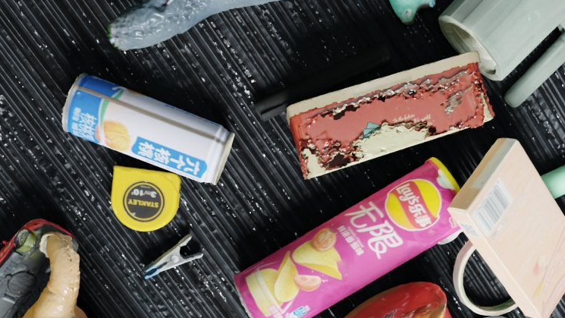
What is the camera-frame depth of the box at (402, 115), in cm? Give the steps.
Opposite edges: (294, 143), (483, 85)
Physical span parallel to the image plane ≈ 17.1 cm
Span in pixels = sqrt((483 - 294)^2 + (143 - 85)^2) = 198 px
Focal length ≈ 700 px
Depth = focal length * physical span / span in pixels = 700 * 17.1 / 198 = 60.5 cm
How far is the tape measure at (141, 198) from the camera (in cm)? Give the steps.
Opposite edges: (110, 198), (179, 198)
Physical span parallel to the image plane ≈ 6.1 cm
Span in pixels = 179 - 110 = 69 px
Depth = focal length * physical span / span in pixels = 700 * 6.1 / 69 = 61.9 cm
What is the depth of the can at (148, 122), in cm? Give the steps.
Opposite edges: (66, 98), (227, 159)
Physical span parallel to the image plane ≈ 14.8 cm
Span in pixels = sqrt((227 - 66)^2 + (159 - 98)^2) = 172 px
Depth = focal length * physical span / span in pixels = 700 * 14.8 / 172 = 60.2 cm
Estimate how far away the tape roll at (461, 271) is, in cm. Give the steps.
Opposite edges: (463, 246), (511, 311)
Physical span parallel to the image plane ≈ 7.7 cm
Span in pixels = sqrt((511 - 463)^2 + (311 - 246)^2) = 81 px
Depth = focal length * physical span / span in pixels = 700 * 7.7 / 81 = 66.5 cm
